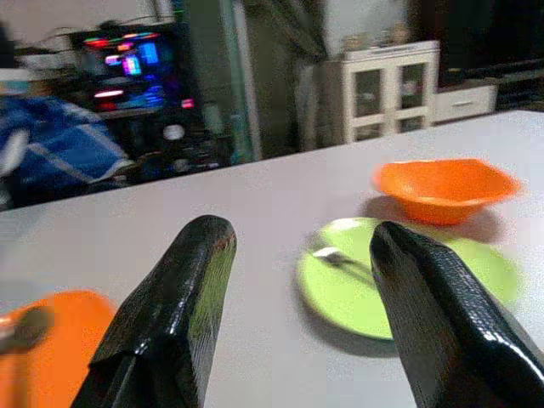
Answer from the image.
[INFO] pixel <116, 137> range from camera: 107.5 centimetres
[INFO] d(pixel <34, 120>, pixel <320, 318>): 87.3 centimetres
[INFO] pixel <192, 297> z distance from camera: 6.5 centimetres
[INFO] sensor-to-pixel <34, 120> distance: 84.6 centimetres
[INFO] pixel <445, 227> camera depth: 46.0 centimetres
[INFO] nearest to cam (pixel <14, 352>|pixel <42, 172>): pixel <14, 352>
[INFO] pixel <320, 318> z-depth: 33.5 centimetres
